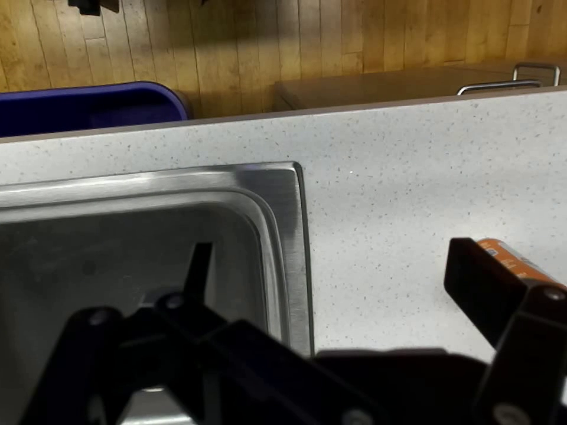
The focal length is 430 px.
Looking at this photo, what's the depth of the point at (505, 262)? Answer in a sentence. It's roughly 46.2 cm from the lens.
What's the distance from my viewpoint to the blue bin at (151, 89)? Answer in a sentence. The depth is 80.2 cm.
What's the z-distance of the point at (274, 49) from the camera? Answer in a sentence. The depth is 130.1 cm.
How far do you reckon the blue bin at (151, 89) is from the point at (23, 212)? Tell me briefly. Roughly 44.8 cm in a straight line.
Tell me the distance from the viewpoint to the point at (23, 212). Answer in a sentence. It's 41.9 cm away.
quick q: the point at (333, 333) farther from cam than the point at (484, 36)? No.
